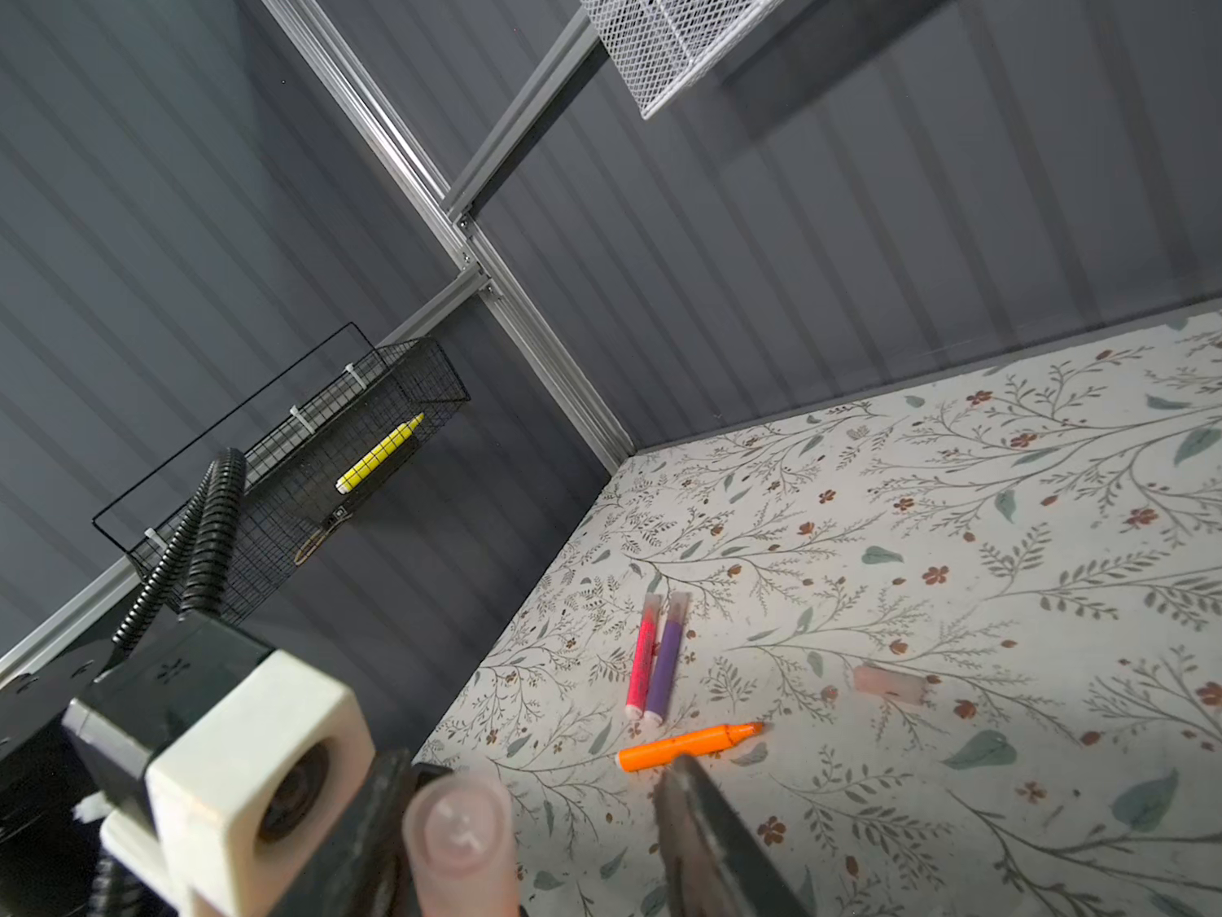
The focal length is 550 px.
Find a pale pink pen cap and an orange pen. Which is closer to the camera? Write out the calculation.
Pale pink pen cap: at (461, 841), depth ≈ 7.6 cm
Orange pen: at (726, 736), depth ≈ 38.7 cm
Depths: 7.6 < 38.7
Answer: pale pink pen cap
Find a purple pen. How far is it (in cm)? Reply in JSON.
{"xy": [667, 661], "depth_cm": 48.4}
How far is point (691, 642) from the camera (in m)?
0.496
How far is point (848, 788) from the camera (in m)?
0.320
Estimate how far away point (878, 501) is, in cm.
47.0
